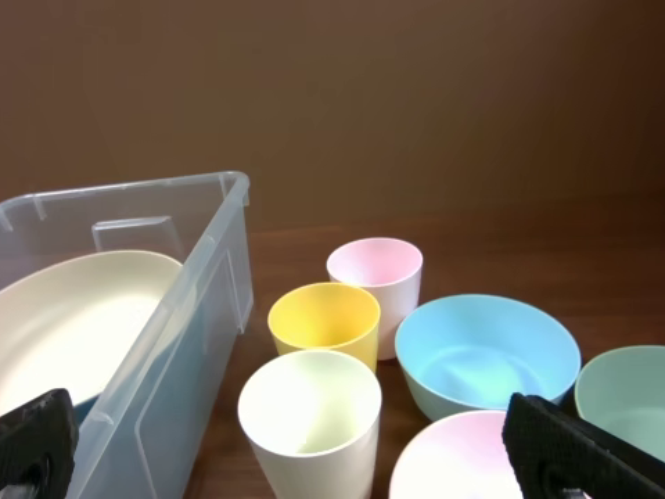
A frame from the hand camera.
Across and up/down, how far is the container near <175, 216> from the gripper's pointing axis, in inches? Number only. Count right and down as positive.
(-5.2, 3.5)

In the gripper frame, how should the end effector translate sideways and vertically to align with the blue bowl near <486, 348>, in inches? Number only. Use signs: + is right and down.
(5.8, 6.0)

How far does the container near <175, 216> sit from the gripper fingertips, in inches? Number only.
15.3

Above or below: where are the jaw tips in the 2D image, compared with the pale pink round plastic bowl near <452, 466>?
above

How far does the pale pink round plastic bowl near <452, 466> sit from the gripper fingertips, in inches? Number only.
8.1

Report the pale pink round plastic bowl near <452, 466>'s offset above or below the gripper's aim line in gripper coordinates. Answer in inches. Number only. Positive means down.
5.9

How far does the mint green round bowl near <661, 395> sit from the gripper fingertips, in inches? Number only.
12.2

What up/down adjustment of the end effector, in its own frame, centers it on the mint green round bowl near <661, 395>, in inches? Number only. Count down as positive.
5.3

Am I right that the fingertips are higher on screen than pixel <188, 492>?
yes

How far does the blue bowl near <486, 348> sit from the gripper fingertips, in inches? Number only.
12.2

